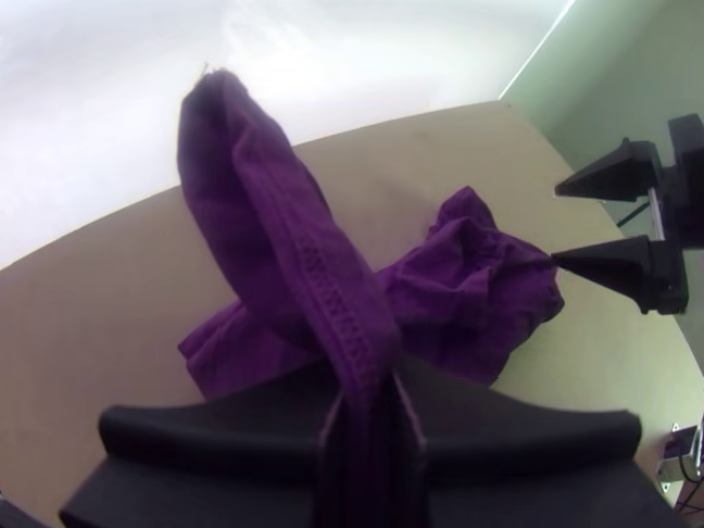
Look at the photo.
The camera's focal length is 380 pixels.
Tell me the distance from the viewpoint to the surface at (610, 276). Answer in centimeters.

That's 21.7 centimeters.

I want to know how far the surface at (585, 77) is from the surface at (652, 273). Answer in centimeters.

Around 149.0 centimeters, point to point.

What's the camera's distance to the surface at (652, 273) in centimeters?

Close to 18.4 centimeters.

Which lies at a shorter distance from the camera: the surface at (161, 205) or the surface at (585, 77)?

The surface at (161, 205), I think.

